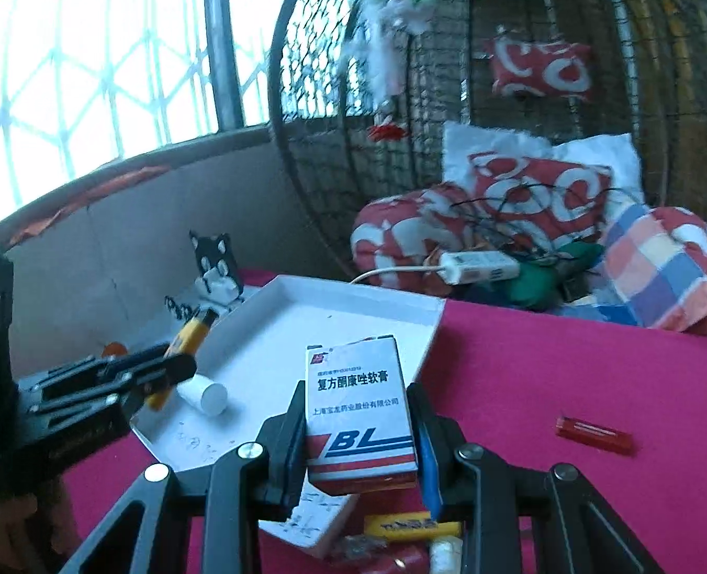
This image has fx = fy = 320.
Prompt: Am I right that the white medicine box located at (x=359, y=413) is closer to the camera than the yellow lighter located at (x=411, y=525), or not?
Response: yes

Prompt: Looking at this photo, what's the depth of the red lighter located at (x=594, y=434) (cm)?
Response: approx. 19.7 centimeters

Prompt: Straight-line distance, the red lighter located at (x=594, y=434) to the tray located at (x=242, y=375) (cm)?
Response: approx. 37.2 centimeters

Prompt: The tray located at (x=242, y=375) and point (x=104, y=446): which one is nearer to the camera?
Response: point (x=104, y=446)

